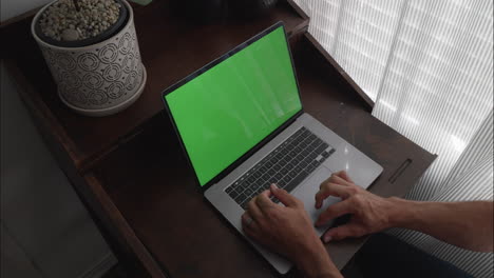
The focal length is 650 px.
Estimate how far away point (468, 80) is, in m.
1.34
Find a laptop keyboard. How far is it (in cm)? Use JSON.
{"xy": [282, 166], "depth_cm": 142.3}
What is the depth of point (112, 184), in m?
1.39
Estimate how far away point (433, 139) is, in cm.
149.5
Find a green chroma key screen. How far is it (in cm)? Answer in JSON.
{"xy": [234, 104], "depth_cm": 141.2}
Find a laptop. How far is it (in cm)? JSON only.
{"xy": [257, 132], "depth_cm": 145.6}
